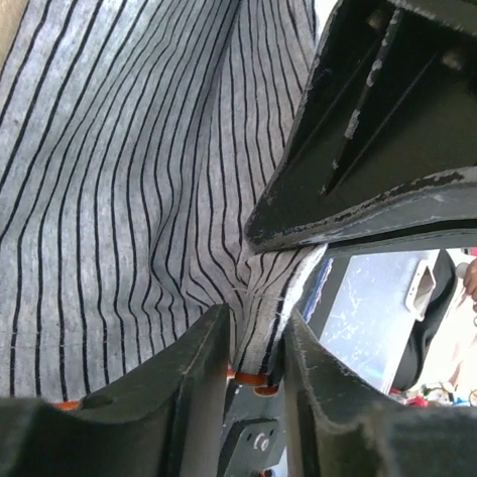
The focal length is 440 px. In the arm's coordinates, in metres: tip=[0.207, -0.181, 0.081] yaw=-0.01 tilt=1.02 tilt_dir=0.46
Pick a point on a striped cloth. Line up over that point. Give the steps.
Striped cloth: pixel (91, 251)
Going straight down, the gripper lands at: (237, 308)
Offset right in the image ≈ -0.017 m
Offset up in the image ≈ 0.013 m
Image right, in the arm's axes = (cos(yaw), sin(yaw)) = (cos(-0.01), sin(-0.01)) = (1.000, -0.010)
Image up, in the arm's axes = (-sin(yaw), cos(yaw)) = (0.010, 1.000)
Move = offset right × image right + offset up × image up = -0.017 × (1.000, -0.010) + 0.013 × (0.010, 1.000) = (-0.017, 0.013) m
Target = tip + move = (0.207, -0.181) + (-0.017, 0.013) = (0.190, -0.168) m
Length of the move = √((-0.017)² + 0.013²) = 0.021 m
Lined up before moving (within 0.02 m)? 0.021 ≥ 0.02, so no
